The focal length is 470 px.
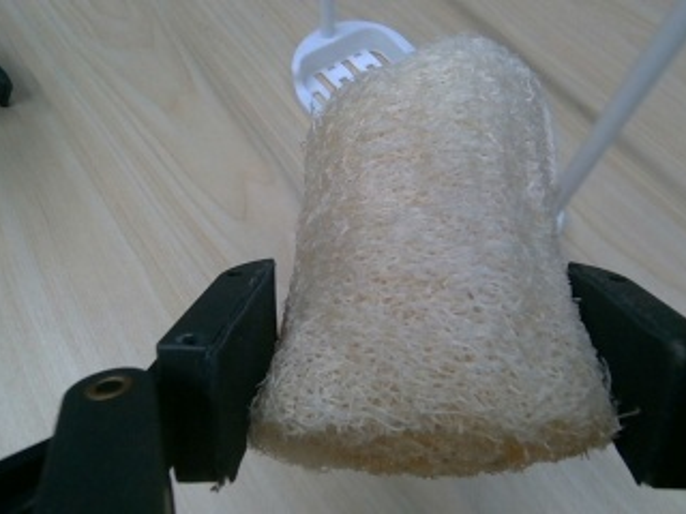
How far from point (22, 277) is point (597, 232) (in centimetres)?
26.3

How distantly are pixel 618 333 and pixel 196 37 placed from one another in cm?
28.1

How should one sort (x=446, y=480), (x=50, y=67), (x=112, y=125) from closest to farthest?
(x=446, y=480)
(x=112, y=125)
(x=50, y=67)

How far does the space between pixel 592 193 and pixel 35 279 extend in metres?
0.263

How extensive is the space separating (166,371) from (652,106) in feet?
0.946

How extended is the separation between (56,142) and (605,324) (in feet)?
0.866

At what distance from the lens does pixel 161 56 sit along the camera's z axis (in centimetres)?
27.2

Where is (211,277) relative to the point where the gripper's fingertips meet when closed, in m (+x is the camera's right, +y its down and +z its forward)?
(-0.074, 0.003, 0.098)

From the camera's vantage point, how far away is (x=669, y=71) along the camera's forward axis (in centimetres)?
26.1

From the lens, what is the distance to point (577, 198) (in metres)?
0.224

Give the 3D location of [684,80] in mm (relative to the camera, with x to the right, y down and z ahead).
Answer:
(200, -103, 258)

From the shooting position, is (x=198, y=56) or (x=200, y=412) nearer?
(x=200, y=412)

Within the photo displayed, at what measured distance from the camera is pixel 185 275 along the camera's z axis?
210 mm

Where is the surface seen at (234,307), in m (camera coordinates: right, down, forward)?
(-0.018, 0.008, 0.078)

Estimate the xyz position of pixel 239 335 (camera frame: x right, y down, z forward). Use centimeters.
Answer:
(-1.6, 1.2, 7.5)

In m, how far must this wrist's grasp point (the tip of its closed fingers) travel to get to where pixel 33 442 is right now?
0.162

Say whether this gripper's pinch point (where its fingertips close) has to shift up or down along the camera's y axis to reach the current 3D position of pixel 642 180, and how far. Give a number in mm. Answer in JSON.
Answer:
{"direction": "up", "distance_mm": 45}

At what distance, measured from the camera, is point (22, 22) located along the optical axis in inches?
11.33

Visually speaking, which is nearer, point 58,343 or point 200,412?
point 200,412

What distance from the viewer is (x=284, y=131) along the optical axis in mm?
245

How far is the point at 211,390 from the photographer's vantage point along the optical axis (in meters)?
0.067

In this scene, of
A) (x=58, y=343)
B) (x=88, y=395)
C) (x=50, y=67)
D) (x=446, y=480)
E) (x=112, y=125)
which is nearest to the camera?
(x=88, y=395)

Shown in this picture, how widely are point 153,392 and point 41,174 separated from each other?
0.720 ft

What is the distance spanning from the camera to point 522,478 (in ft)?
0.556

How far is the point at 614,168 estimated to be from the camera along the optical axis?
23.2 centimetres

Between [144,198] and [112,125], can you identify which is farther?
[112,125]

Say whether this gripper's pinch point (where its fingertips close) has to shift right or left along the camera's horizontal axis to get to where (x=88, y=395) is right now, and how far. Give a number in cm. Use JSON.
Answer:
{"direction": "left", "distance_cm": 5.0}
